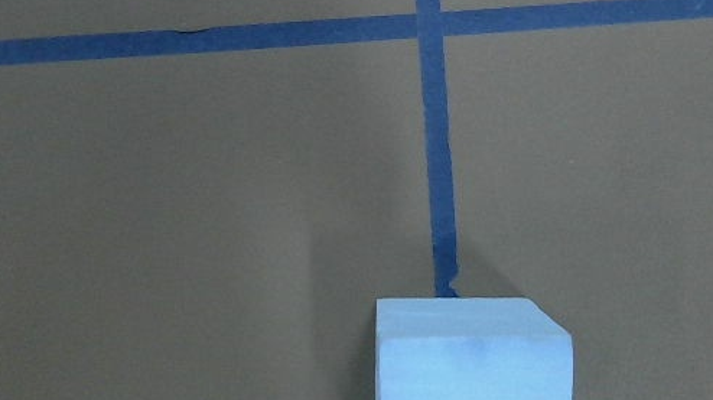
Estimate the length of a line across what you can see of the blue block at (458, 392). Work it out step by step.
True span ≈ 5.7 cm
Edge pixels: (377, 392), (570, 392)
Span in pixels = 570 − 377 = 193 px
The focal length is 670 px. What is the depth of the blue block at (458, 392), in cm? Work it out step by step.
Distance = focal length × true span / span in pixels = 670 × 5.7 / 193 = 19.8 cm
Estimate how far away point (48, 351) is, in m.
0.257
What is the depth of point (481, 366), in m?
0.197
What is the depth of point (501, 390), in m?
0.196
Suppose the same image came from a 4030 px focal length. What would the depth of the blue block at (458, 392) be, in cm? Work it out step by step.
Distance = focal length × true span / span in pixels = 4030 × 5.7 / 193 = 119.0 cm
